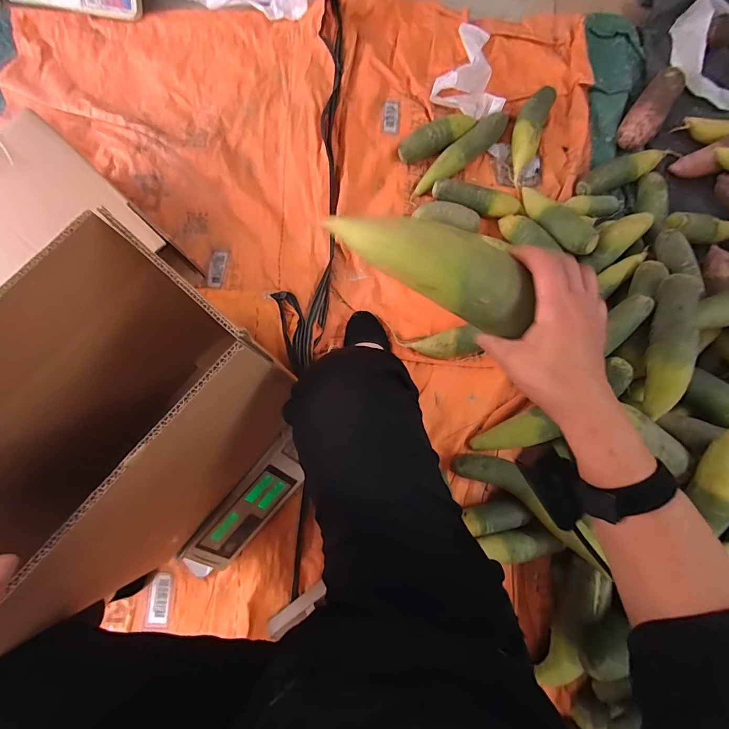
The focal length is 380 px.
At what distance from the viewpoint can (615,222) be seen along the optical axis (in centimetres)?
74.5

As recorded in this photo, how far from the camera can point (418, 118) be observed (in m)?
0.885

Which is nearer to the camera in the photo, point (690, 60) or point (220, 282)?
point (220, 282)

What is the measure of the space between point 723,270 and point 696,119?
41.3cm

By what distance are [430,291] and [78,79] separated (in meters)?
1.130

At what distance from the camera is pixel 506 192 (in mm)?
838

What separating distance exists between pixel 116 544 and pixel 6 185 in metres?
0.685

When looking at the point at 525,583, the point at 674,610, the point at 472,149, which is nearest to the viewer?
the point at 674,610

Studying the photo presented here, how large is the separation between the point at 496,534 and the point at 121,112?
3.941 feet

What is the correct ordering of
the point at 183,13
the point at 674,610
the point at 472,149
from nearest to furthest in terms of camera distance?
the point at 674,610 < the point at 472,149 < the point at 183,13

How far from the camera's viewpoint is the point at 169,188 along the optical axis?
844 millimetres

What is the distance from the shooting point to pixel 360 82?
900 mm

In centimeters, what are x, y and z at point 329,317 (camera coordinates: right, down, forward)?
(-7.4, -9.9, 79.3)

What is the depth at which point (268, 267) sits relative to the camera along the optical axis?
2.590ft

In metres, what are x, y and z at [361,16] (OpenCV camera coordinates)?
(-0.008, -0.841, 0.909)

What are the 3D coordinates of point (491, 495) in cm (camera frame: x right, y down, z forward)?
(24.7, 25.7, 73.5)

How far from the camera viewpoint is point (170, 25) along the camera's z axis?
91.5cm

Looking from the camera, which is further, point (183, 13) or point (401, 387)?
point (183, 13)

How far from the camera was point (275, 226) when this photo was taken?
2.642 feet

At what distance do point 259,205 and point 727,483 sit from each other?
3.169ft

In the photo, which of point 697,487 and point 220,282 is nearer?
point 697,487

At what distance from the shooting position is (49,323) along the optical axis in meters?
0.351

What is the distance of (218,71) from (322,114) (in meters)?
0.290
